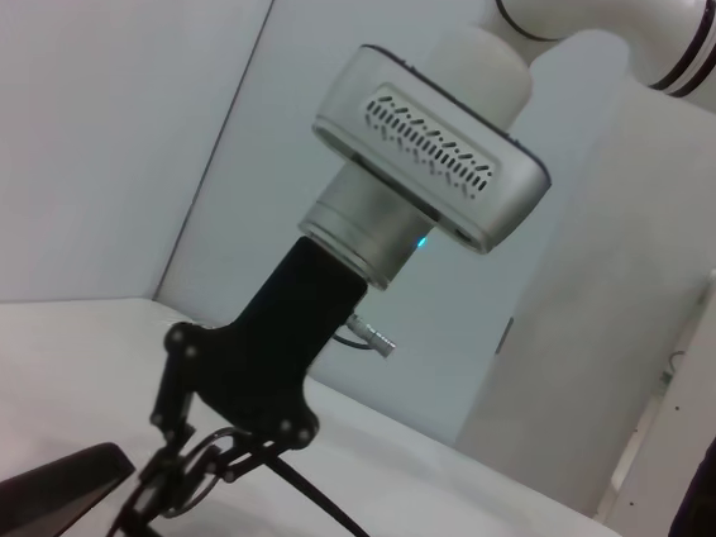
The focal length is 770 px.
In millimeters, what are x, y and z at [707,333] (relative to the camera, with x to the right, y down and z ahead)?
(816, 152, 1829)

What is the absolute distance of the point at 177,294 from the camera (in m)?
0.90

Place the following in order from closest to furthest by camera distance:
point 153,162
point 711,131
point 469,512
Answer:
1. point 469,512
2. point 153,162
3. point 711,131

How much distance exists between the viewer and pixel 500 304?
82.7 cm

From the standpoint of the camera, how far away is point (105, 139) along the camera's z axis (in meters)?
0.69

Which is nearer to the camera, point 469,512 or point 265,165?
point 469,512

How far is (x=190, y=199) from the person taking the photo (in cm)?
88.5

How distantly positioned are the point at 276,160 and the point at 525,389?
117.2 cm

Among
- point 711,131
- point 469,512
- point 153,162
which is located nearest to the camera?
point 469,512

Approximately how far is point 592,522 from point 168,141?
574 mm

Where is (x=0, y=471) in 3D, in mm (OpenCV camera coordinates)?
(-190, 108, 412)

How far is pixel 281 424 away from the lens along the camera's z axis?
14.74 inches

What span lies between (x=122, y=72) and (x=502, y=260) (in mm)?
422

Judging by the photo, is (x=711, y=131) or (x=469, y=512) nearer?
(x=469, y=512)

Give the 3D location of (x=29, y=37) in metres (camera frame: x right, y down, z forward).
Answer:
(-0.238, -0.167, 0.560)

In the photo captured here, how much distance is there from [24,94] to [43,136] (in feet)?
0.15

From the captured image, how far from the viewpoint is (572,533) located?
71.7 cm

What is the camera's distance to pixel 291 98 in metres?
0.87

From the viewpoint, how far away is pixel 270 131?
0.87m

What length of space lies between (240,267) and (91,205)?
0.684 feet

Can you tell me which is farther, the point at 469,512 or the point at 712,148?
the point at 712,148

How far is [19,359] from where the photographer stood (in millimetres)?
570

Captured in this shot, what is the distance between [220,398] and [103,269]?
455 millimetres
